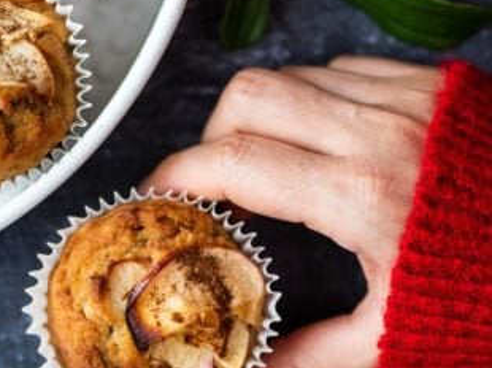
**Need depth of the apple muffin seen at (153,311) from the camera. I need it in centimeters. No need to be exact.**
The apple muffin seen at (153,311) sits about 51 centimeters away.

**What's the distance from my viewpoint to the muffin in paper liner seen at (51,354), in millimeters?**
Depth: 530 millimeters.

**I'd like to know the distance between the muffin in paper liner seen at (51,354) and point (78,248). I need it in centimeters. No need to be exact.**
About 3 centimeters.

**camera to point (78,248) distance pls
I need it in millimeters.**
That's 525 millimeters.

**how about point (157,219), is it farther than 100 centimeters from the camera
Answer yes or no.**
no

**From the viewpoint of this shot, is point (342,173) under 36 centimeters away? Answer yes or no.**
no

